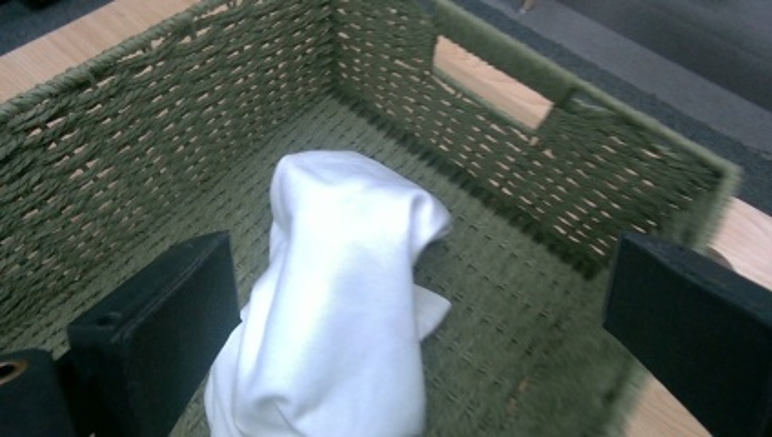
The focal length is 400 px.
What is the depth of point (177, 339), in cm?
6.7
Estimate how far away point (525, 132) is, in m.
0.241
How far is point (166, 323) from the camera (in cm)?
6.4
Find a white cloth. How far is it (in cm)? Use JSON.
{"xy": [341, 301], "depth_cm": 18.5}
